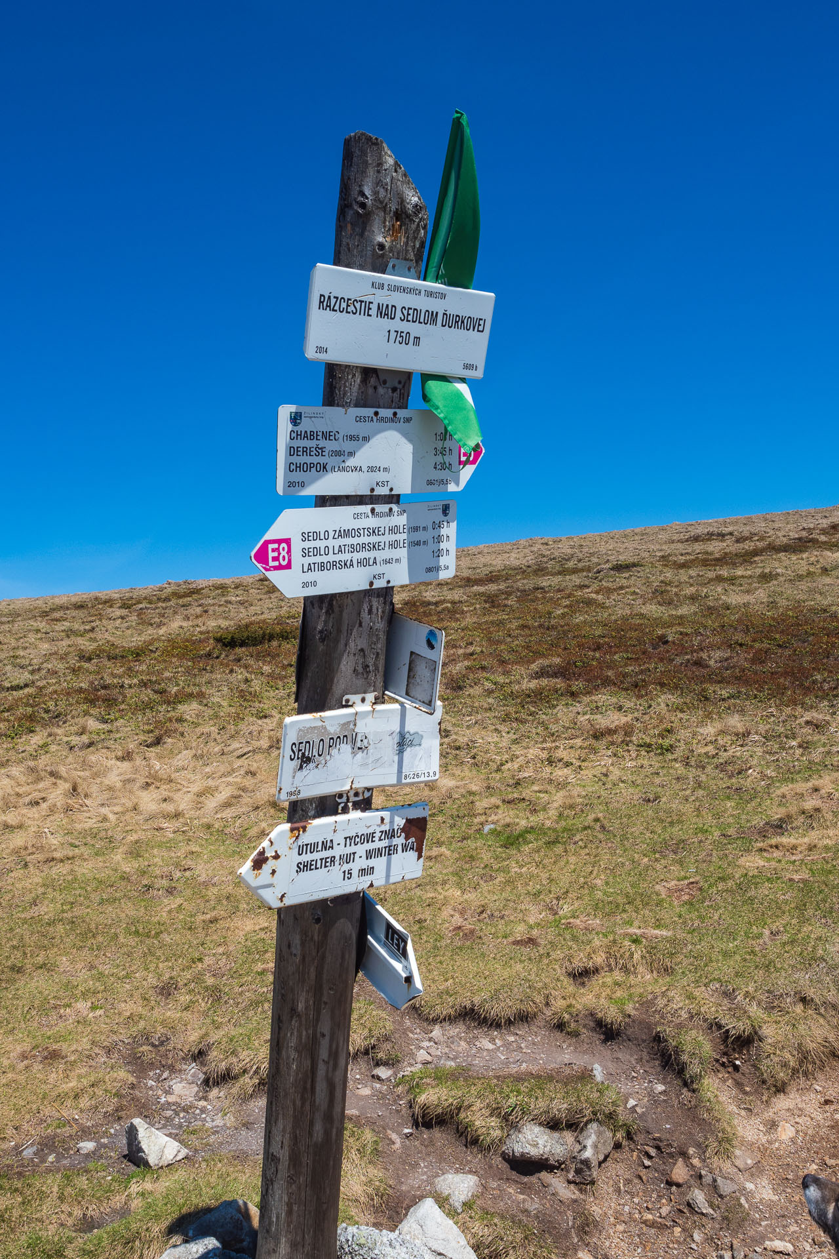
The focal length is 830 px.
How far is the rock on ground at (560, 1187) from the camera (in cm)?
532.8
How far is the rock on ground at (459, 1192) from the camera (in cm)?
532.4
